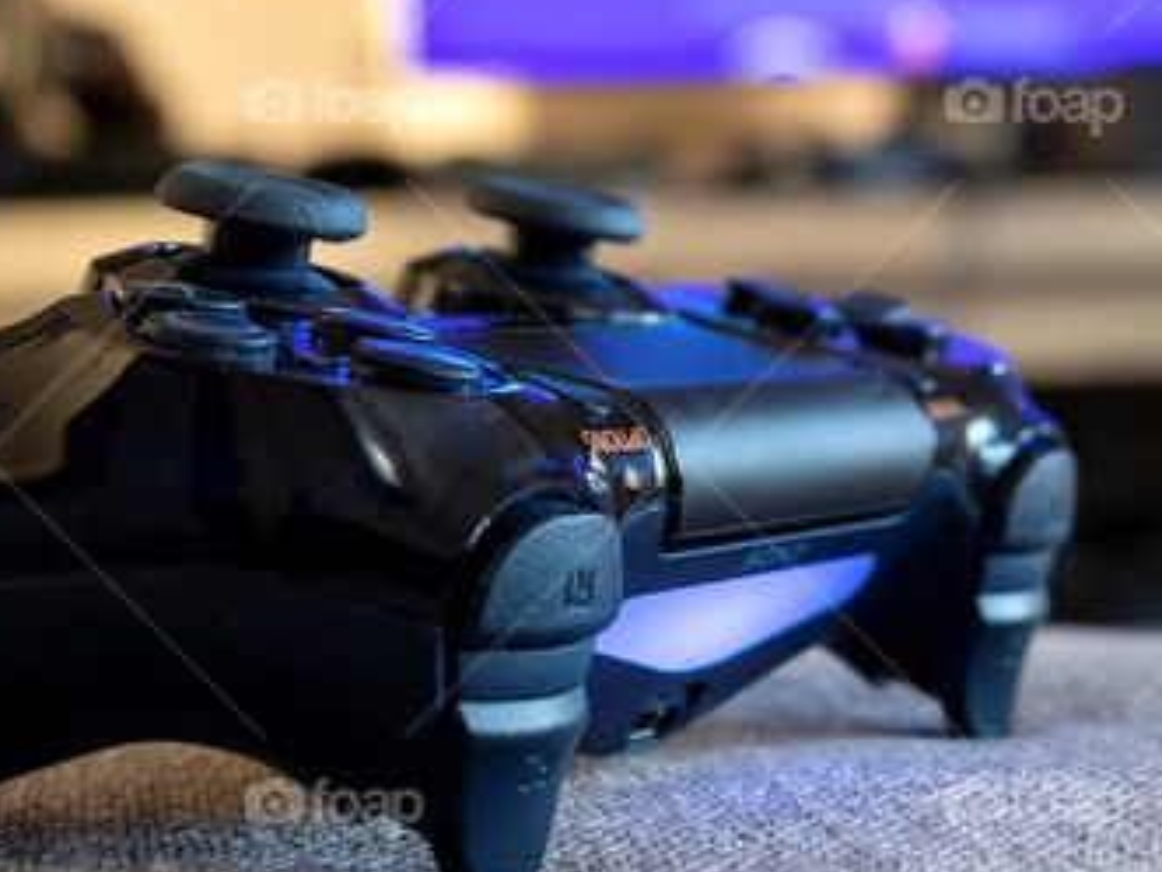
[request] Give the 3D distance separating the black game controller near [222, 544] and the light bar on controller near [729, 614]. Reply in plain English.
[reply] 6.0 centimetres
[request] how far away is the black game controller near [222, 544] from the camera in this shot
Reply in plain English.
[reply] 39.0 centimetres or so.
